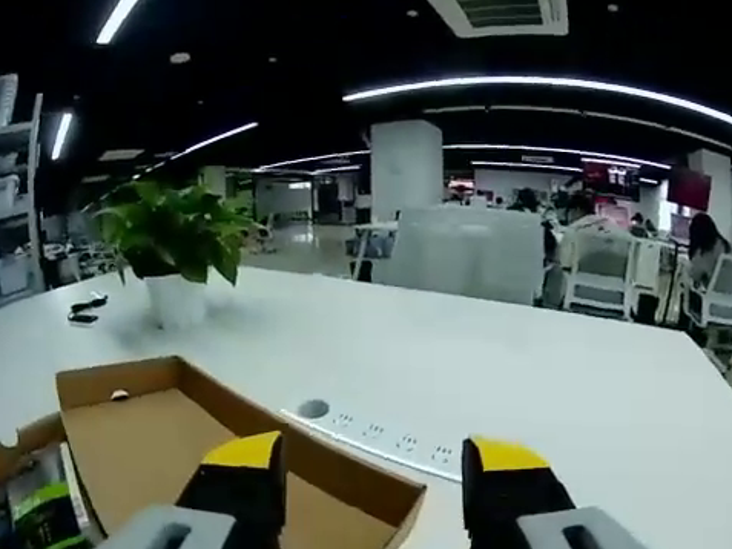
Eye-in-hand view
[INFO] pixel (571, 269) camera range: 194 centimetres
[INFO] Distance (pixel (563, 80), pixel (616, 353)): 326 centimetres
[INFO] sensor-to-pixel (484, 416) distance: 35 centimetres
